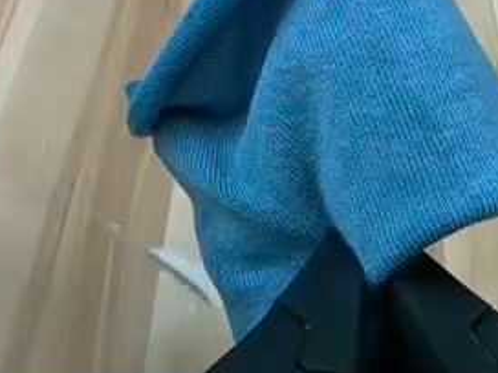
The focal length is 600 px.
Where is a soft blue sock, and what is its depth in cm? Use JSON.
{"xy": [324, 106], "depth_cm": 9.6}
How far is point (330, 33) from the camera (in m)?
0.096
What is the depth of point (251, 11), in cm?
10.9
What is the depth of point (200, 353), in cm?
23.8
